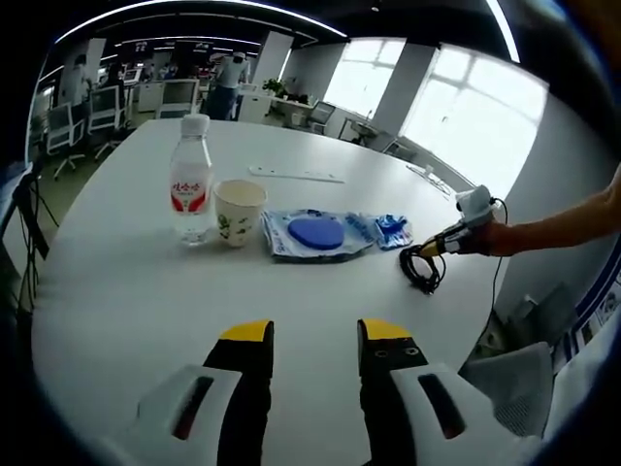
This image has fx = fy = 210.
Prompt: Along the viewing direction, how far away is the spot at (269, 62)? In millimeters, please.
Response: 4298

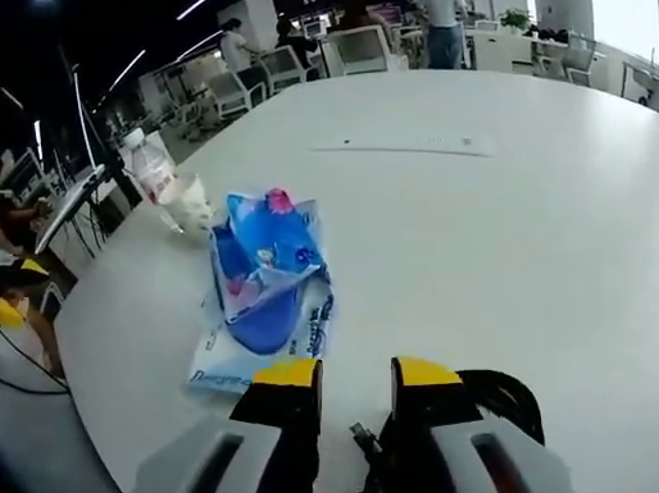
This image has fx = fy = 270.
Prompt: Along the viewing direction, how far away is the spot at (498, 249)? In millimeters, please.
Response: 213

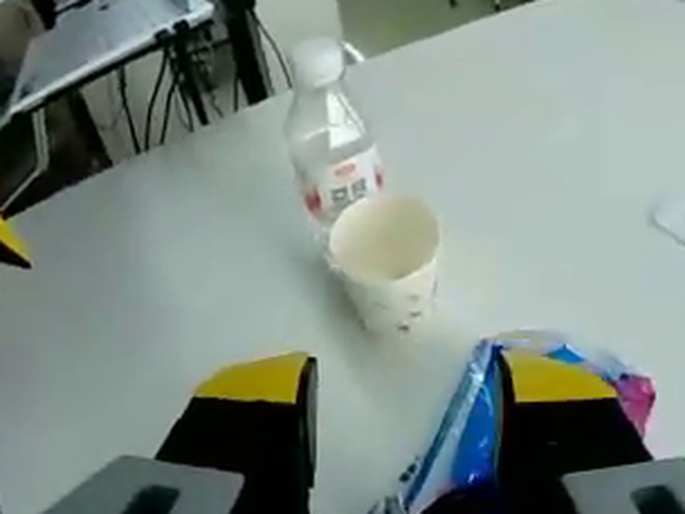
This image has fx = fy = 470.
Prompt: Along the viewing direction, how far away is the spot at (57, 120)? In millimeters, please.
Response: 1483

